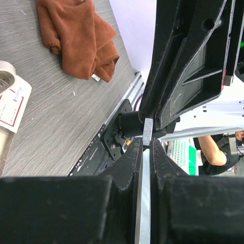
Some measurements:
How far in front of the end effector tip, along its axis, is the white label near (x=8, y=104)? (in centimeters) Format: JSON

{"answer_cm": 8.4}

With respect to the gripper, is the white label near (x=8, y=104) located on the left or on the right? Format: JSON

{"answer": "left"}

